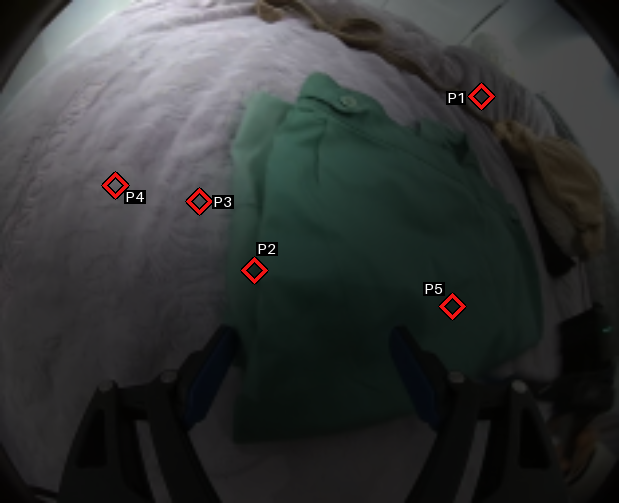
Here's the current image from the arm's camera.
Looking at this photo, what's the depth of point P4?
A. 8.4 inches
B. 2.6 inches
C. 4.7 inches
C
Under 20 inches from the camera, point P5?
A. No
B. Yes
B
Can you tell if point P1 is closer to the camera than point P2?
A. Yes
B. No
B
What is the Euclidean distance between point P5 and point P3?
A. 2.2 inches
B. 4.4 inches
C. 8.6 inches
C
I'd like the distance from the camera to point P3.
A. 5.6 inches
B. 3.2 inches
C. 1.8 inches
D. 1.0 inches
A
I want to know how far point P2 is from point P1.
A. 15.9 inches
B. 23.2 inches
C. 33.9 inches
C
